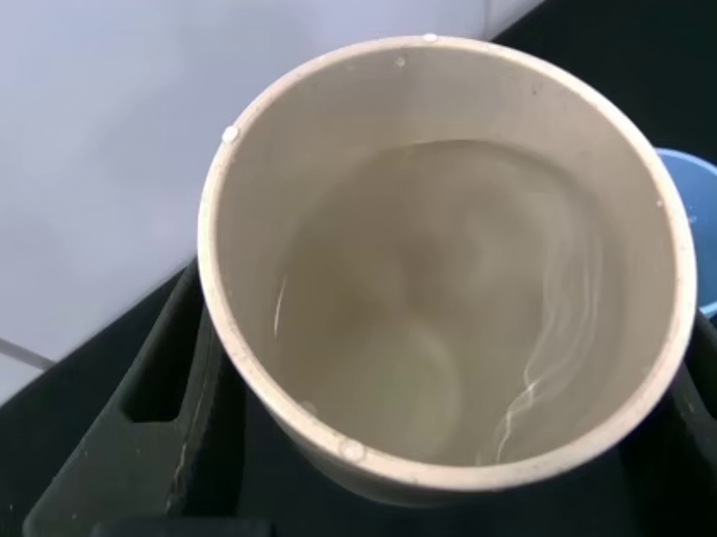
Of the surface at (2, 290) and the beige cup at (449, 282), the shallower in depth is the beige cup at (449, 282).
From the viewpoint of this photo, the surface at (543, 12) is 398 mm away.
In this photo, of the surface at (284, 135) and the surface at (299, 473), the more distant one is the surface at (299, 473).
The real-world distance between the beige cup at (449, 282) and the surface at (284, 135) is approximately 60 mm.
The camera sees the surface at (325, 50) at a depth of 315 mm.
